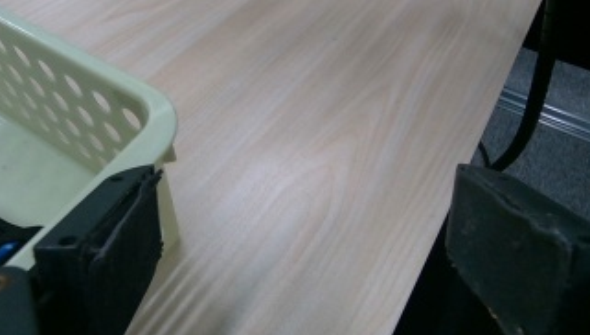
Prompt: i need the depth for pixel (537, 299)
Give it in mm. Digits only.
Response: 70

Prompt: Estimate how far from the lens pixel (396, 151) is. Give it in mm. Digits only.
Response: 229

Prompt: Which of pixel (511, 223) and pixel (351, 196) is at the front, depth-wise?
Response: pixel (511, 223)

